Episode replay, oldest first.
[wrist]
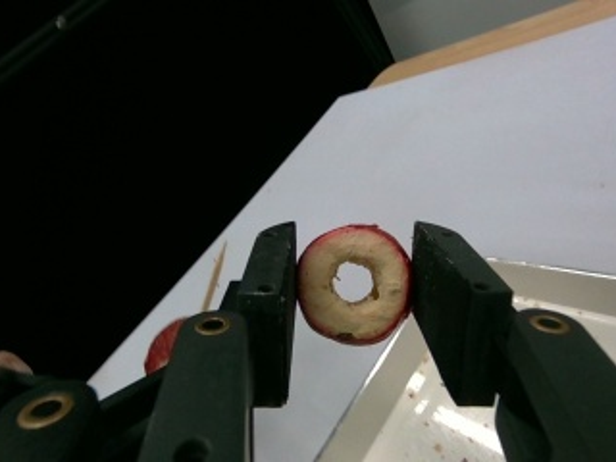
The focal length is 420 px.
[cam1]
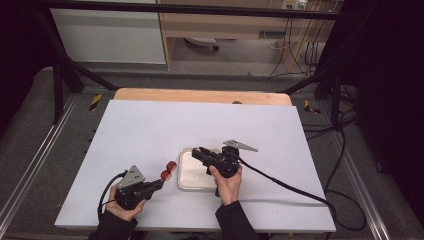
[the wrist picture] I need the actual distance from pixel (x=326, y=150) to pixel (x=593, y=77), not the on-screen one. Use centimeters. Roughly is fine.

27 cm.

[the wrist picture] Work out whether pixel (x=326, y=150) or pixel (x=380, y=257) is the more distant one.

Pixel (x=326, y=150).

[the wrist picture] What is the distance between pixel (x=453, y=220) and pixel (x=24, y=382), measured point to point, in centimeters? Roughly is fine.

25 cm.

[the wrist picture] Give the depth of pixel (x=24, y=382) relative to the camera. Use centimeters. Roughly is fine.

21 cm.

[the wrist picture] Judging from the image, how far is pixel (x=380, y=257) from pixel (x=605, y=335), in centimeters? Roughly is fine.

13 cm.

